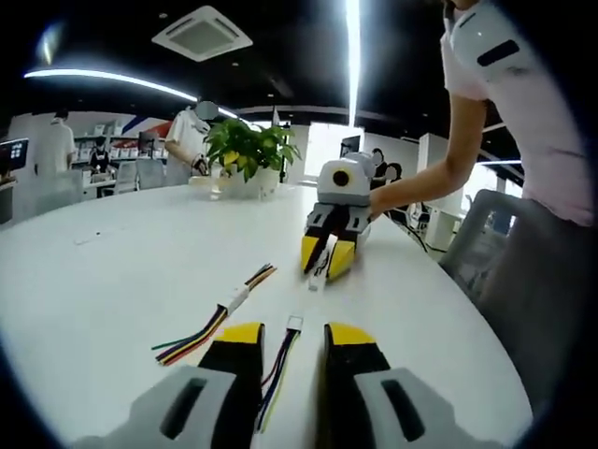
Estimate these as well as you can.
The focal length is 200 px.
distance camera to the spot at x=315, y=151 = 18 ft
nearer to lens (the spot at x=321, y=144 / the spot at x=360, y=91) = The spot at x=360, y=91
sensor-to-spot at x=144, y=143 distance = 9 ft
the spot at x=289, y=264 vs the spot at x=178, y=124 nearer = The spot at x=289, y=264
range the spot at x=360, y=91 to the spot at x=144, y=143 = 15 ft
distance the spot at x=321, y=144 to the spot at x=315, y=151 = 1 ft
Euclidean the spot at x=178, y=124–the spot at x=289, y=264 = 5 ft
